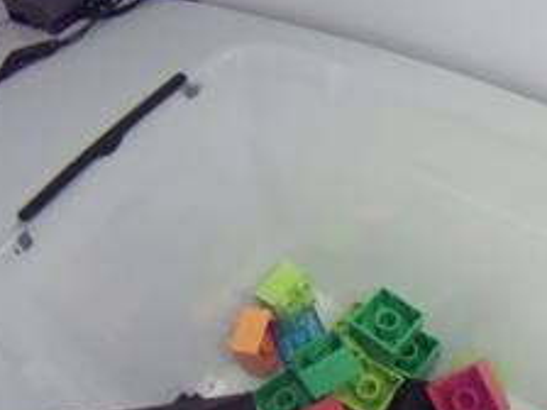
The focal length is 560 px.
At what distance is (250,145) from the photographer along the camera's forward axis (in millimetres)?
312

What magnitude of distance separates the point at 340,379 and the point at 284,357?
0.183 ft

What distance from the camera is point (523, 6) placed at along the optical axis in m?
0.434

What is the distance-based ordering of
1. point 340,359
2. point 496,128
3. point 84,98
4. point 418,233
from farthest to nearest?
point 84,98, point 340,359, point 418,233, point 496,128

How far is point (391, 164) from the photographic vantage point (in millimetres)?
256

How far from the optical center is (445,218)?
0.819 ft

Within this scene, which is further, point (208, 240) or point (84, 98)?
point (84, 98)

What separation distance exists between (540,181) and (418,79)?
354 millimetres

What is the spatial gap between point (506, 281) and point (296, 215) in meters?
0.136

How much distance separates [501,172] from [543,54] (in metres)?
0.308

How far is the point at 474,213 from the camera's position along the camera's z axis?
0.234 m

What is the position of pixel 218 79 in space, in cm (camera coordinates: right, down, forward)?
(-3.0, -6.4, 28.2)

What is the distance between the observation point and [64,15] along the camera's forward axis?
0.837 metres

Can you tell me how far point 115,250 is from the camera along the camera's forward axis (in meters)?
0.270

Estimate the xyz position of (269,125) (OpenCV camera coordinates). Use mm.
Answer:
(-3, -43, 304)

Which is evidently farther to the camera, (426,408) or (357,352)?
(357,352)

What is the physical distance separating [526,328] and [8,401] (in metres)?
0.380

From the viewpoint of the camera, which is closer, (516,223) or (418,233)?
(516,223)

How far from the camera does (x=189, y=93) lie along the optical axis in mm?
273

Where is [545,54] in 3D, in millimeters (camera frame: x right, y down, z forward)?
(238, -143, 449)

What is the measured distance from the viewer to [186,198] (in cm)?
29.5

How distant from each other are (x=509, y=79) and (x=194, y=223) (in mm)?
355

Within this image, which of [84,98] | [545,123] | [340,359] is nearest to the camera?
[340,359]
